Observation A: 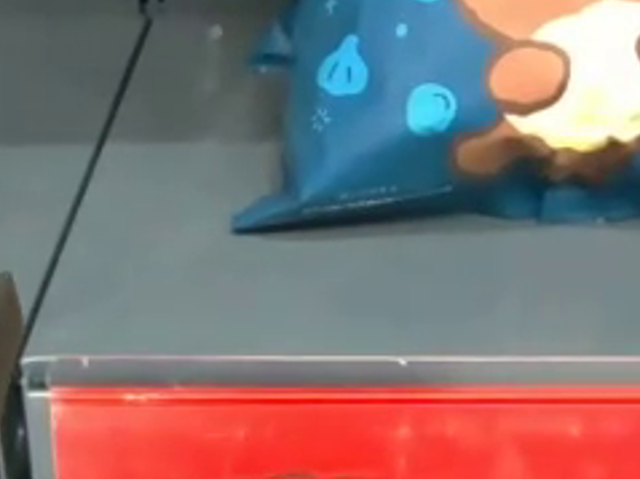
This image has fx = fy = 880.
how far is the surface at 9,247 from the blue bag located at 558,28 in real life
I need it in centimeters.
19.0 centimetres
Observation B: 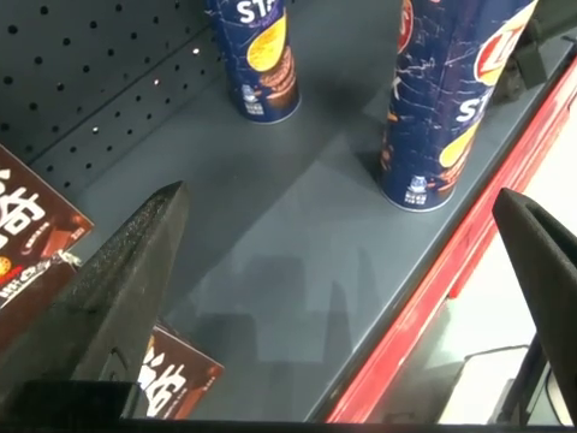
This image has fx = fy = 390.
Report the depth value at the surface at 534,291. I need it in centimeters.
9.7 centimetres
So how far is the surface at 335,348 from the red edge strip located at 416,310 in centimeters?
7.2 centimetres
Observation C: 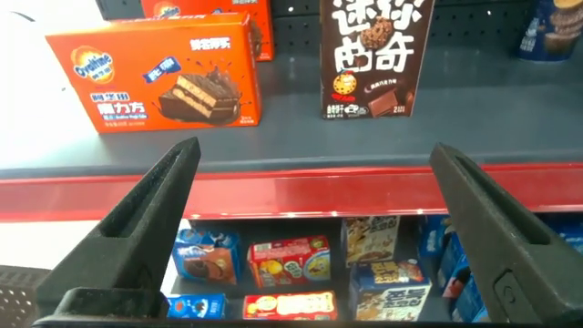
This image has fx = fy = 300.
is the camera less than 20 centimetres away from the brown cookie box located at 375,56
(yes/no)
No
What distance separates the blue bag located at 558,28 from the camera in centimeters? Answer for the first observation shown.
27.3 centimetres
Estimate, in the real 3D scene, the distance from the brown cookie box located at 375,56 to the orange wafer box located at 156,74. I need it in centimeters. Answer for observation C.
19.6 centimetres
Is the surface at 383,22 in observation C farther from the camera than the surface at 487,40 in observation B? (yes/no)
Yes
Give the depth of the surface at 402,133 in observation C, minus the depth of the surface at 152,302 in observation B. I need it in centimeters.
18.6 centimetres
